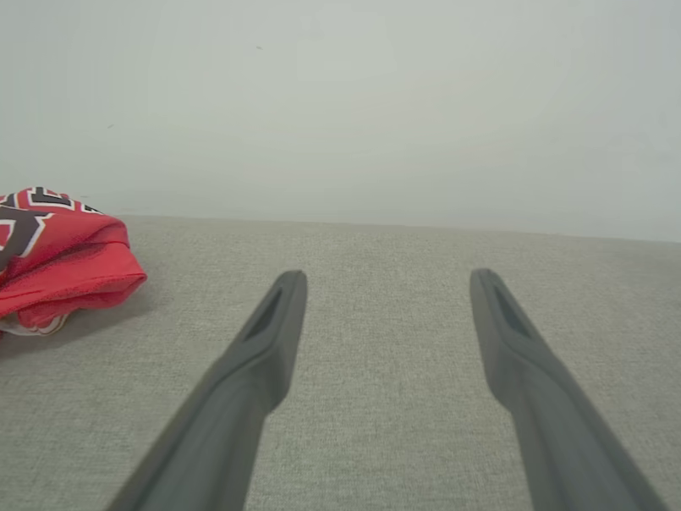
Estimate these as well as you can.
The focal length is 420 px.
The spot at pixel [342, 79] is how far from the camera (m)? 0.566 m
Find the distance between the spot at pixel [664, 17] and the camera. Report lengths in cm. 50.9 cm
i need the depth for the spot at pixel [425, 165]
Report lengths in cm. 61.9 cm
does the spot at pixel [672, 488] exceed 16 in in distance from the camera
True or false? false
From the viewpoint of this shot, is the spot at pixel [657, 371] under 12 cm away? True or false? false
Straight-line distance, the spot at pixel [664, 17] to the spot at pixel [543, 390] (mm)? 712 mm
